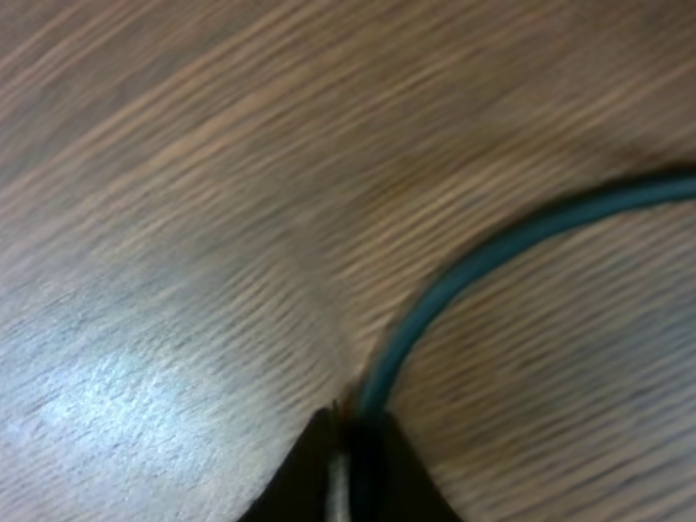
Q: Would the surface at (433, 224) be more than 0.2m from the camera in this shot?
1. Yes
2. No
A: 2
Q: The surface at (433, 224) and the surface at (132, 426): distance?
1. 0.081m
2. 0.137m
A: 1
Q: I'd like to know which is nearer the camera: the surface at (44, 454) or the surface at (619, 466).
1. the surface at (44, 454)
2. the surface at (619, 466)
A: 2
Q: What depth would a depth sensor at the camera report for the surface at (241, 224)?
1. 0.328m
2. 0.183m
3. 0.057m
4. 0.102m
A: 4
